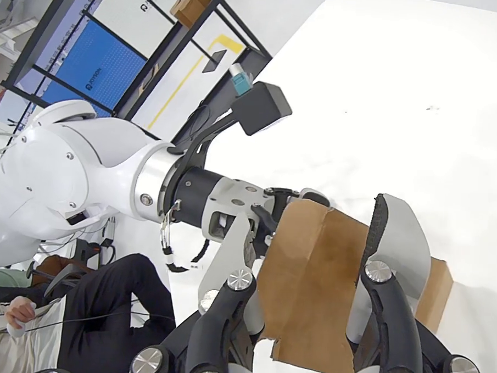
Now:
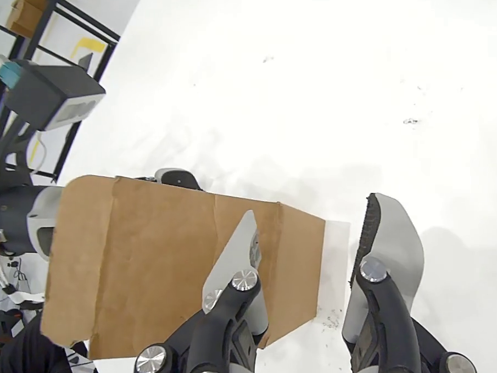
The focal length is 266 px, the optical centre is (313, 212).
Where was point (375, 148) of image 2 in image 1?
out of view
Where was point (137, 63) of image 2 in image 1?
[290, 76]
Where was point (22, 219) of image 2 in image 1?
[200, 198]
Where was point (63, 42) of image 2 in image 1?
[205, 35]
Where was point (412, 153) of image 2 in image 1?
out of view
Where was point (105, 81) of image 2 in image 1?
hidden
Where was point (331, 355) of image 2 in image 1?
out of view
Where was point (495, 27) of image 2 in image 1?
out of view
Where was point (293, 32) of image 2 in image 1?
[464, 87]
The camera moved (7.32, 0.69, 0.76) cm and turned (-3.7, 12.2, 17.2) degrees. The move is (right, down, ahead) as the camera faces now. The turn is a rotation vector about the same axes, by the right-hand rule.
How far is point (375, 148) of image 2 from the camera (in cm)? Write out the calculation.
Match in image 1: out of view, so can't triangulate
Depth ≈ 20.9 cm
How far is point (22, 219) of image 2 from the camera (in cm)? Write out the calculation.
Match in image 1: (200, 198)
Lens distortion: too large to triangulate
Depth ≈ 18.6 cm
